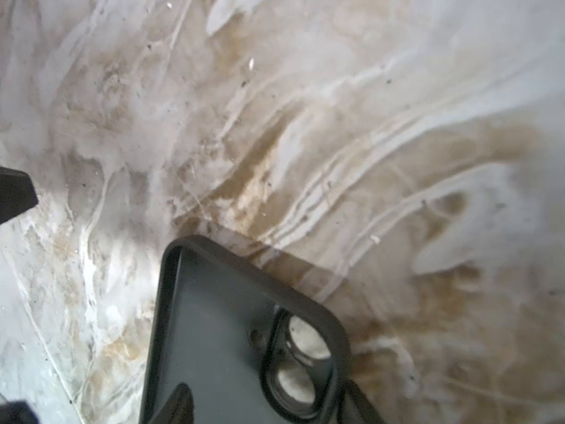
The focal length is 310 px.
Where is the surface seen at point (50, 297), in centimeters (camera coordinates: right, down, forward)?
(-13.8, 4.7, 17.2)

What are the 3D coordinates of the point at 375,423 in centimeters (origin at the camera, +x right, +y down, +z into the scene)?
(2.2, 4.8, 7.4)

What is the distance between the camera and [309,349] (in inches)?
3.91

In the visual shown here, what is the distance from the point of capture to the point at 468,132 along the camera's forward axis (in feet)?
0.243

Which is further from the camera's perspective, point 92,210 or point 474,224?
point 92,210

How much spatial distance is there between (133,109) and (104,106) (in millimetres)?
19

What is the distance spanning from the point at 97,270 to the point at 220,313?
79mm

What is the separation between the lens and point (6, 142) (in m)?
0.172

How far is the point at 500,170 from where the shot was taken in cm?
7.2

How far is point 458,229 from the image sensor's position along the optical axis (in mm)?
77

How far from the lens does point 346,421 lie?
8.5cm

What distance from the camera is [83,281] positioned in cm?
15.4

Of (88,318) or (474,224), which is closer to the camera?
(474,224)

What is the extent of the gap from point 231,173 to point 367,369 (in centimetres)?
7.2

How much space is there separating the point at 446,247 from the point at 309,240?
37 millimetres

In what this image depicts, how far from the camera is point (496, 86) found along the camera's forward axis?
0.071 metres

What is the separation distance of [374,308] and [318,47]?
0.071m

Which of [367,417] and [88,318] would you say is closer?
[367,417]

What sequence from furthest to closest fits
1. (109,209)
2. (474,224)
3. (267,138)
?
(109,209)
(267,138)
(474,224)

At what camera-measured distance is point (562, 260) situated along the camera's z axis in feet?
0.228

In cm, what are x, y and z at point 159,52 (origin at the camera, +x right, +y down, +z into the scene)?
(-4.6, -5.5, 11.2)

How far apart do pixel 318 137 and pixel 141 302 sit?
4.14 inches

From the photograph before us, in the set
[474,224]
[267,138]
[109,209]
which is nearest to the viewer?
[474,224]
